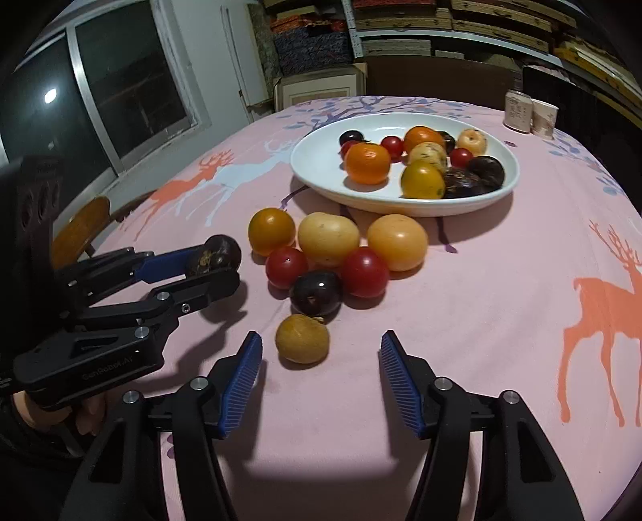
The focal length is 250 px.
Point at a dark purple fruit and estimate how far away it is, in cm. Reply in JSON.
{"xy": [315, 293], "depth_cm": 13.7}
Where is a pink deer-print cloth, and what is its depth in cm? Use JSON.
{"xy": [525, 295], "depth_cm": 12.8}
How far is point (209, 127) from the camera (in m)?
1.167
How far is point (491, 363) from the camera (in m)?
0.108
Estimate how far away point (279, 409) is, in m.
0.116
